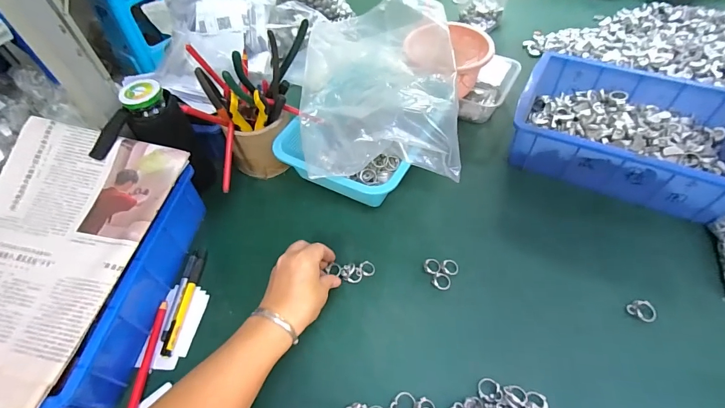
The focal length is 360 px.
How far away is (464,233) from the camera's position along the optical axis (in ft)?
1.592

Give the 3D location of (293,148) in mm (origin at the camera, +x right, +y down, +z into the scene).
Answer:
(-98, -79, 513)

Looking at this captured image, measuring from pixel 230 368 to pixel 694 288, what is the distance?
1.684ft

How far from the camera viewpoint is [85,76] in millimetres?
412

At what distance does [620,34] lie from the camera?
0.741m

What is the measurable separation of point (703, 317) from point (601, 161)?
21.1cm

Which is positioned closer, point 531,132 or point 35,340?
point 35,340

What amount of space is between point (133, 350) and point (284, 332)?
0.628ft

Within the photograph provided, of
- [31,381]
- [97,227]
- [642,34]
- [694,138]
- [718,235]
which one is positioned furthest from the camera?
[642,34]

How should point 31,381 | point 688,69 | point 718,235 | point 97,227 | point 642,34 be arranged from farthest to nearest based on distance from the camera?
point 642,34
point 688,69
point 718,235
point 97,227
point 31,381

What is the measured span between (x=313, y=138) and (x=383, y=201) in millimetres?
133

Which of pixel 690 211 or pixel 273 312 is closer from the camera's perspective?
pixel 273 312

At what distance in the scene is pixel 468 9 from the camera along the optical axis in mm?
802

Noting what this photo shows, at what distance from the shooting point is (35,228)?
0.394 metres

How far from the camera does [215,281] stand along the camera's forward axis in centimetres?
46.5

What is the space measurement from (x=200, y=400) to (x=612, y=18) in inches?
39.28

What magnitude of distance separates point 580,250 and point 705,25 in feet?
2.030

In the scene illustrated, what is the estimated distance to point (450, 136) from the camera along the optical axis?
44.9cm

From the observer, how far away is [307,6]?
0.761m

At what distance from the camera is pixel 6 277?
1.204ft

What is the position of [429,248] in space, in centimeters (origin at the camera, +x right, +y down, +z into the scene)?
(8.9, 5.9, 47.5)

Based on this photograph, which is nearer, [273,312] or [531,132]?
[273,312]

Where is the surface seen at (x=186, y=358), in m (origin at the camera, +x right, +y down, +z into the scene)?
(-0.200, 0.176, 0.411)
